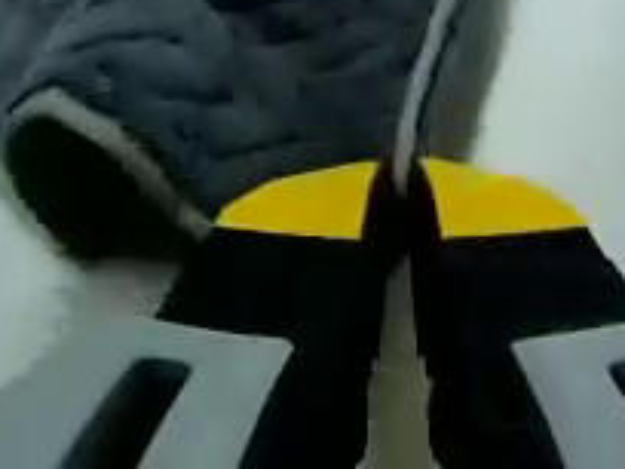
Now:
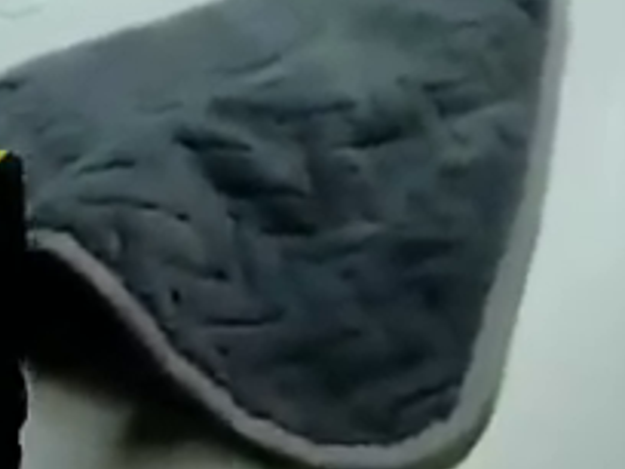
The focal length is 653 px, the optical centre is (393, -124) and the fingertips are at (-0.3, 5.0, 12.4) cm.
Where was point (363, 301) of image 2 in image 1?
[385, 107]
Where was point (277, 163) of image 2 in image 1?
out of view
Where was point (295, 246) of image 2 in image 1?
[302, 53]
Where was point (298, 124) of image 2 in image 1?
out of view
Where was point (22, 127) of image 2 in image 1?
[14, 9]
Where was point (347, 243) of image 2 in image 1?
[357, 42]
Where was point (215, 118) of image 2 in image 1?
out of view
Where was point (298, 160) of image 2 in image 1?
out of view
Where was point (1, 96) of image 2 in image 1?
out of view
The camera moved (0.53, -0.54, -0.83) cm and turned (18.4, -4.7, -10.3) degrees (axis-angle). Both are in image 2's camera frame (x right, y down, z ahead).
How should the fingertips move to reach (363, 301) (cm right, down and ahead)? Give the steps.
In image 1: (385, 107)
Lens distortion: too large to triangulate
Estimated depth ≈ 14.7 cm
Right of the camera ≈ -0.8 cm
Down from the camera ≈ 11.3 cm
Offset = (right, down, depth) - fingertips = (-0.8, 11.3, 14.7) - (-0.3, 5.0, 12.4) = (-0.5, 6.3, 2.3) cm
Between the fingers? no
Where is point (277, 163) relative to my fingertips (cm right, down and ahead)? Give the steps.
In image 1: out of view, so can't triangulate
Estimated depth ≈ 19.4 cm
Right of the camera ≈ -3.8 cm
Down from the camera ≈ 9.3 cm
Offset = (right, down, depth) - fingertips = (-3.8, 9.3, 19.4) - (-0.3, 5.0, 12.4) = (-3.5, 4.3, 7.0) cm
Between the fingers? no
